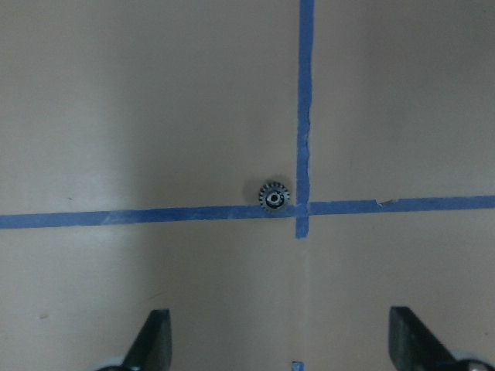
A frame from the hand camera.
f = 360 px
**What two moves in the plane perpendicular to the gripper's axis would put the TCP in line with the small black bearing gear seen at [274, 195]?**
right: 0.4 cm and up: 4.0 cm

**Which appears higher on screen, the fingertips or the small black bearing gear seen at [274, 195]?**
the small black bearing gear seen at [274, 195]

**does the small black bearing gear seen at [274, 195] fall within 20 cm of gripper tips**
yes

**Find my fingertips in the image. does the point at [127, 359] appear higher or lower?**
lower

